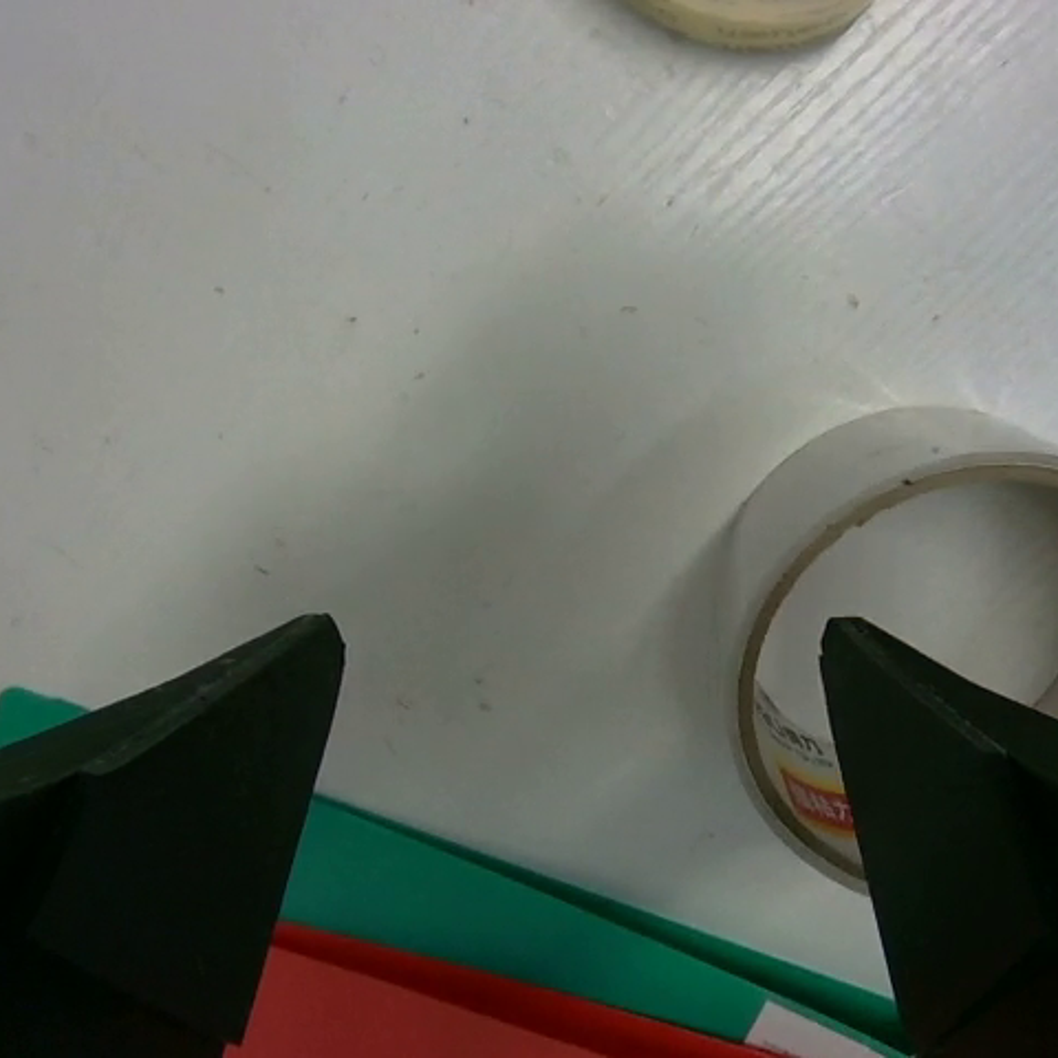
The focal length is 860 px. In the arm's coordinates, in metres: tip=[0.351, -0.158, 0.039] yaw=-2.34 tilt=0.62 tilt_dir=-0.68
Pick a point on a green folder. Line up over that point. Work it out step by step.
Green folder: at (373, 880)
Where the gripper would land: (598, 569)
Offset right in the picture ≈ -0.057 m
Offset up in the picture ≈ -0.082 m
Picture right, in the arm's axes = (cos(yaw), sin(yaw)) = (cos(-2.34), sin(-2.34)) = (-0.696, -0.718)
Picture up, in the arm's axes = (-sin(yaw), cos(yaw)) = (0.718, -0.696)
Move = offset right * picture right + offset up * picture up = -0.057 * (-0.696, -0.718) + (-0.082) * (0.718, -0.696) = (-0.019, 0.098) m
New position = tip + move = (0.351, -0.158) + (-0.019, 0.098) = (0.332, -0.060) m
Distance to move = sqrt((-0.019)^2 + 0.098^2) = 0.100 m
Lined up before the move (within 0.02 m)? 0.100 >= 0.02, so no
